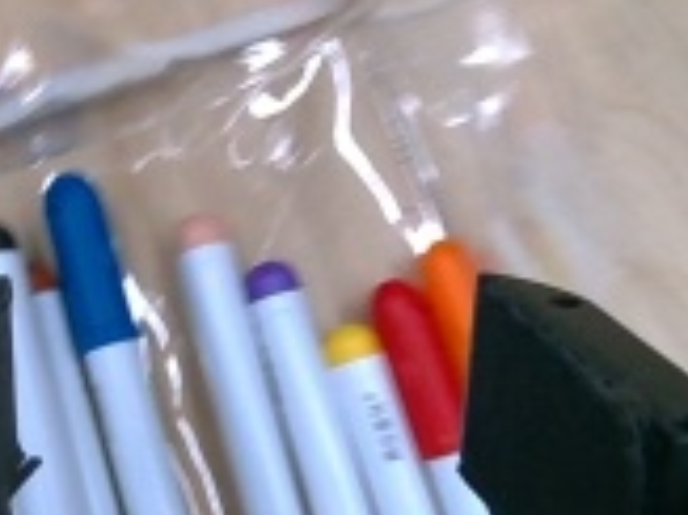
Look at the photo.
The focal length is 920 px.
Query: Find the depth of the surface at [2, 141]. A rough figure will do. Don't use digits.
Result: Ten inches
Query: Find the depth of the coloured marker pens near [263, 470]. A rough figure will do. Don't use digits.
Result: Nine inches
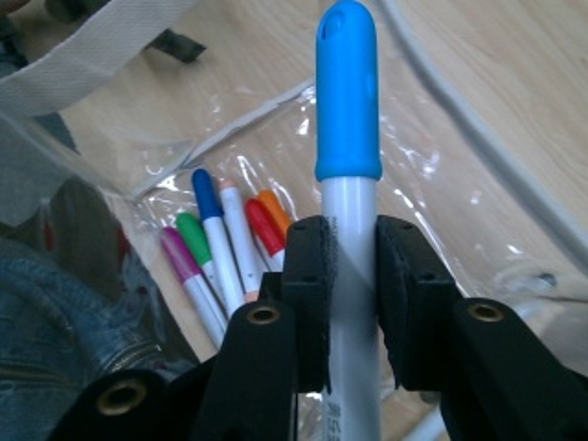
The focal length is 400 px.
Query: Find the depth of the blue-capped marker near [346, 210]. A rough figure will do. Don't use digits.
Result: Four inches
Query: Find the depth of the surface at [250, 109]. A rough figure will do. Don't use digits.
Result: Fourteen inches
